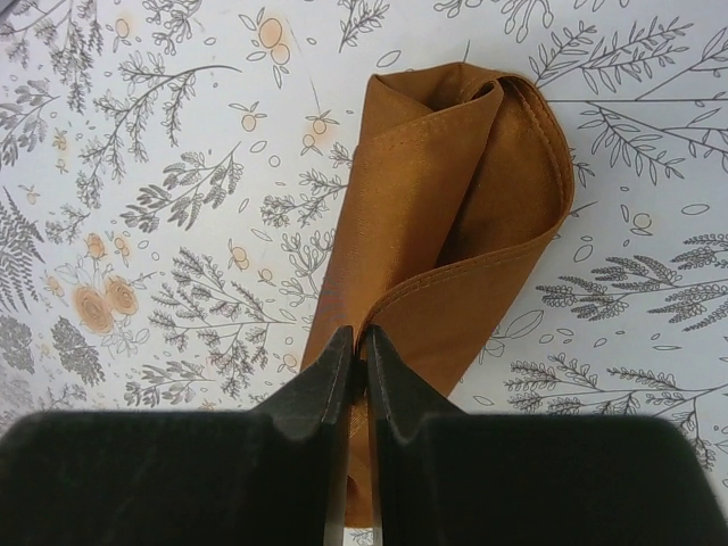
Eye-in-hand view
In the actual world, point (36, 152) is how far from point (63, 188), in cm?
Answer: It comes to 2.9 centimetres.
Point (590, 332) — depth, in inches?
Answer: It's roughly 7.4 inches from the lens.
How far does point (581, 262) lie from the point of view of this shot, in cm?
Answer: 18.0 centimetres, roughly.
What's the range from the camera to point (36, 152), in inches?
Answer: Looks like 11.8 inches.
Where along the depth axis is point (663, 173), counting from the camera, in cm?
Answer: It's about 15.8 centimetres away.
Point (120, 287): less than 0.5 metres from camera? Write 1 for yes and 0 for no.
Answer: 1
